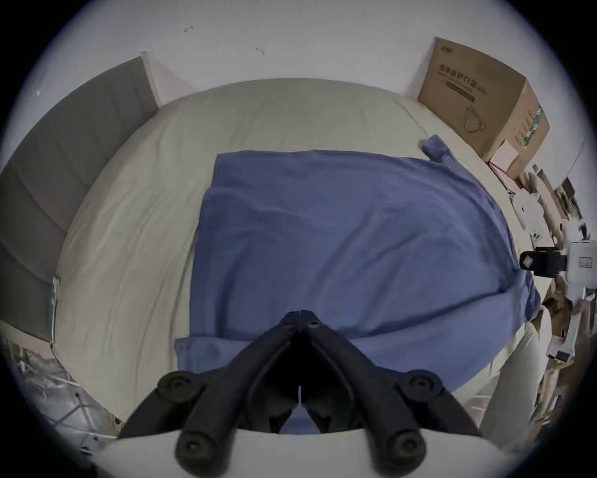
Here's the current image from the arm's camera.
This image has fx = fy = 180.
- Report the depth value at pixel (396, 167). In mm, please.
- ~272 millimetres.
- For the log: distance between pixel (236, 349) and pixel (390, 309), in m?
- ~0.164 metres.
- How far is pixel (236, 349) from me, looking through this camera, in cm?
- ~14.1 centimetres.
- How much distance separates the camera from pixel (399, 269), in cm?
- ~18.8 centimetres.
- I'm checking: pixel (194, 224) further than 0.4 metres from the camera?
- Nope.
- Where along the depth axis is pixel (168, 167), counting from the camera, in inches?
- ~10.6 inches.
